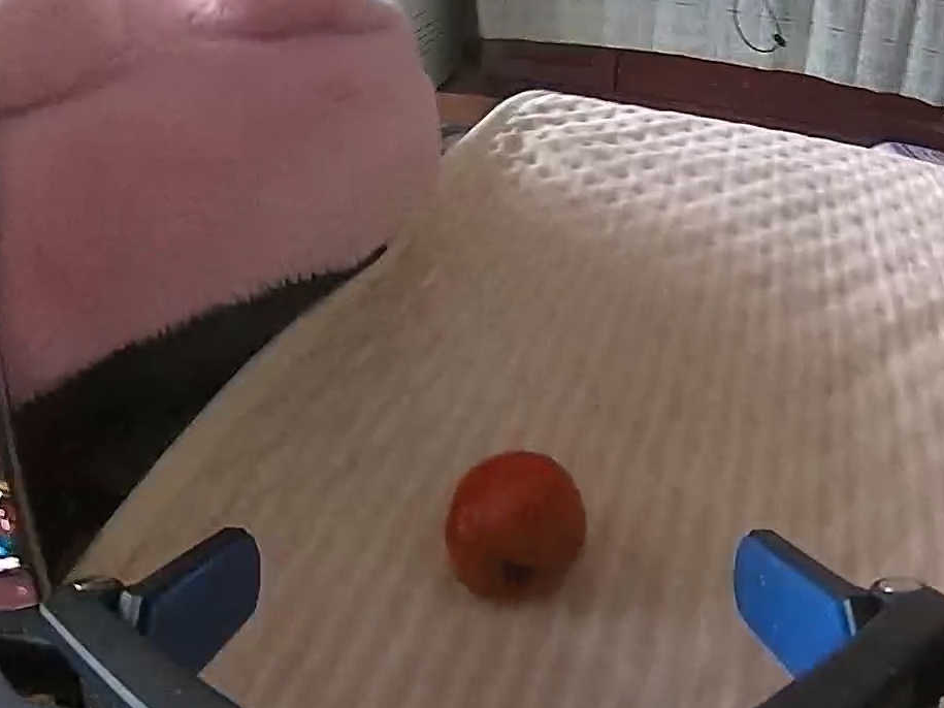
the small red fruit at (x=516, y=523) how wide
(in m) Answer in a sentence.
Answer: The width of the small red fruit at (x=516, y=523) is 0.033 meters.
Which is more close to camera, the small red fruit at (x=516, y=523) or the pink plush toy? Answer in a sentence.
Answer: In the depth comparison of the small red fruit at (x=516, y=523) and the pink plush toy, the closer one is the small red fruit.
